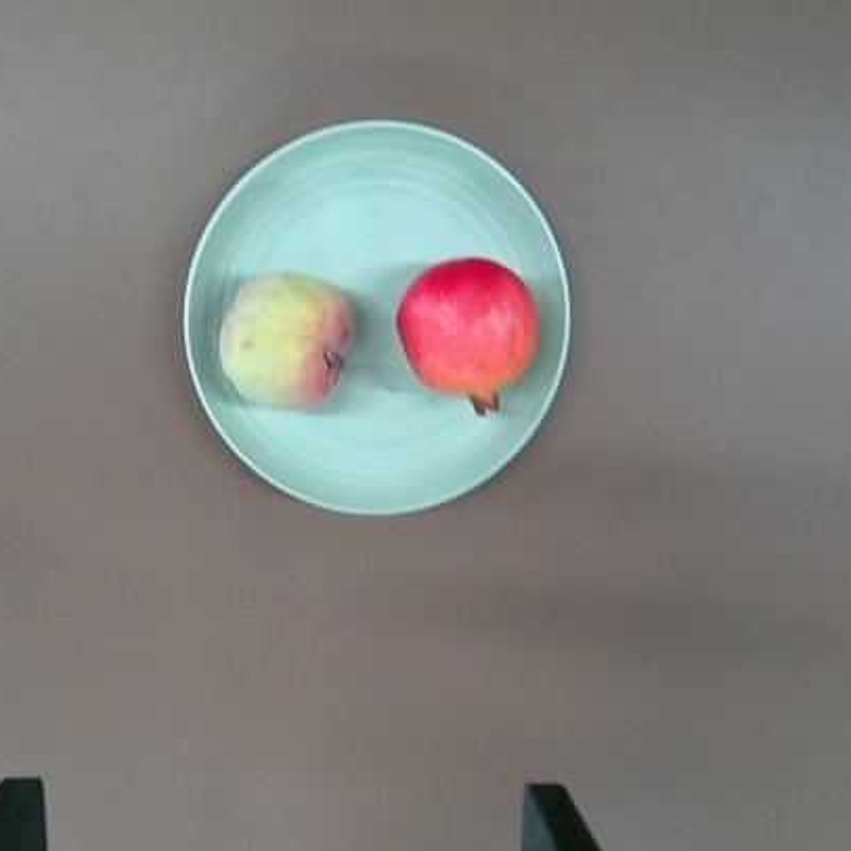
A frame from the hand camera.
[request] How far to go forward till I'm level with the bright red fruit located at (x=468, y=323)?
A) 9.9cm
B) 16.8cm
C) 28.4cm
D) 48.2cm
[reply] C
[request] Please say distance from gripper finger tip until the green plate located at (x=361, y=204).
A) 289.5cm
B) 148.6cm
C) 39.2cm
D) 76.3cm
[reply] C
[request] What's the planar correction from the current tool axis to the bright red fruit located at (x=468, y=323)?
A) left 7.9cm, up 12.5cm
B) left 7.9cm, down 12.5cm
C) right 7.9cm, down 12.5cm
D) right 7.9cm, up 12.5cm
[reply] D
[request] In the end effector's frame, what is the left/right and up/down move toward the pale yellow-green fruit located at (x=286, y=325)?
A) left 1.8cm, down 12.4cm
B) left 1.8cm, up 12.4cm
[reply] B
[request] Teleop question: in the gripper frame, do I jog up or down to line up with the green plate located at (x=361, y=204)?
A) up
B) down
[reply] A
